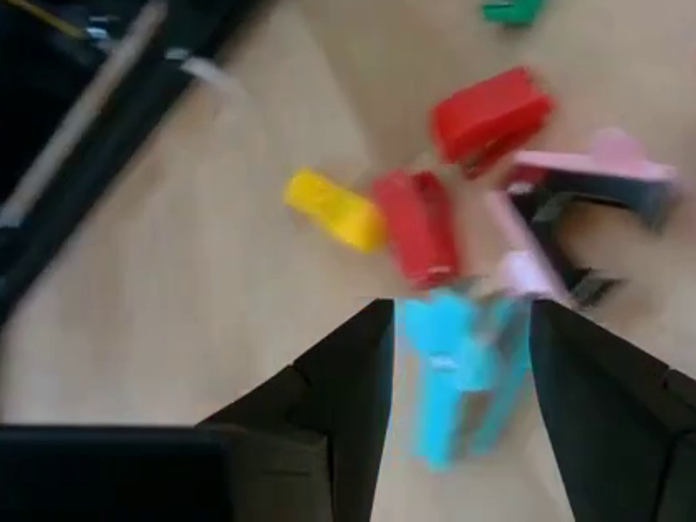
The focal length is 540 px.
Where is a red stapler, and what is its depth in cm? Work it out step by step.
Pixel: (493, 115)
Opposite edges: (441, 151), (536, 84)
Span in the image = √((536 - 441)² + (151 - 84)²) = 116 px
True span ≈ 3.6 cm
Distance = focal length · true span / span in the image = 540 · 3.6 / 116 = 16.8 cm
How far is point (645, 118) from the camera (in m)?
0.156
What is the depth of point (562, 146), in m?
0.171
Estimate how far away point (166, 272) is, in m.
0.310
